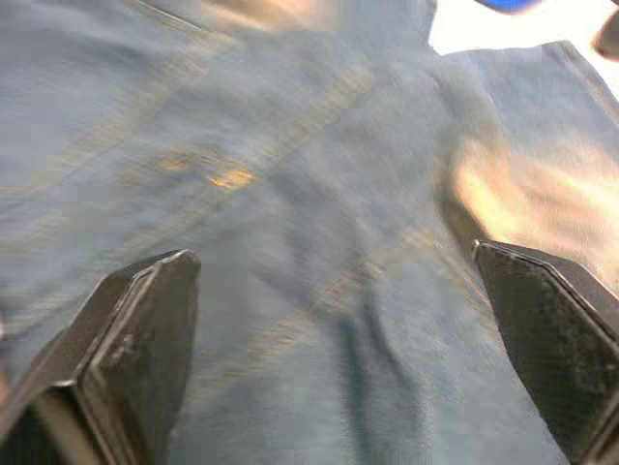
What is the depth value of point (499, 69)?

0.287 m.

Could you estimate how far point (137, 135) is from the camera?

0.218 m.

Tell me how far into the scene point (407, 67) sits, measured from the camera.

0.266 m.

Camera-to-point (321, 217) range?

0.198 m.

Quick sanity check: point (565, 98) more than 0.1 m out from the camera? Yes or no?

Yes.

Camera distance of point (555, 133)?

0.260 m.

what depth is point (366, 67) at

0.260 m.

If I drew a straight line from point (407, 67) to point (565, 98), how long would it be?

0.125 m.

